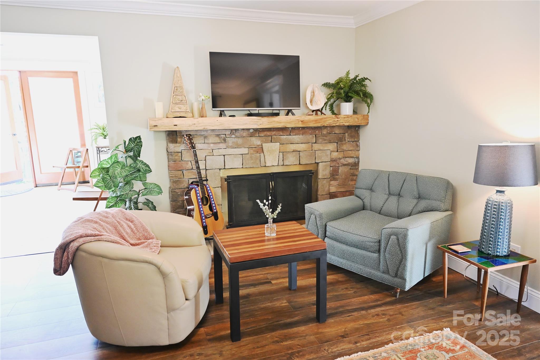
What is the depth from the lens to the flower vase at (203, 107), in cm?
367.2
